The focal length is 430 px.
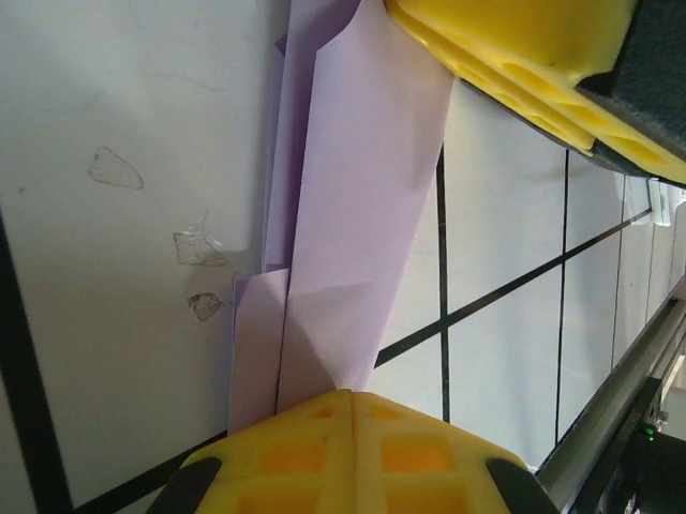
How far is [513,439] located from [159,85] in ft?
0.600

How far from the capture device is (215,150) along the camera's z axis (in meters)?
0.072

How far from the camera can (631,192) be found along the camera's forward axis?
27.4 centimetres

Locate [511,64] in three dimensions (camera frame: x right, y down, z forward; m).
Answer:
(0.028, -0.032, 0.069)

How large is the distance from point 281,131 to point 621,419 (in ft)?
1.187

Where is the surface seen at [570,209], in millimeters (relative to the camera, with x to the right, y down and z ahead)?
(107, -23, 195)

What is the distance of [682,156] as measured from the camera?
0.061 metres

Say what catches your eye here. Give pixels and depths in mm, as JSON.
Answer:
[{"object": "metal rail", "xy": [612, 418], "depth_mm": 302}]

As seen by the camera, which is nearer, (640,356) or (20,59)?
(20,59)

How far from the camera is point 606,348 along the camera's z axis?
0.884ft

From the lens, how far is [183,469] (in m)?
0.062

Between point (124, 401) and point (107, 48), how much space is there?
52 millimetres

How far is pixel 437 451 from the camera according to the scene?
0.070 metres

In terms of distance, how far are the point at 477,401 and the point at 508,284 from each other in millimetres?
44

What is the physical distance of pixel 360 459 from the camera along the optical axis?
64 mm

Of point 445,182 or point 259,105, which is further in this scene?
point 445,182

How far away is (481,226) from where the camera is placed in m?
0.139

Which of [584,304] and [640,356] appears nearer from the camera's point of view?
[584,304]
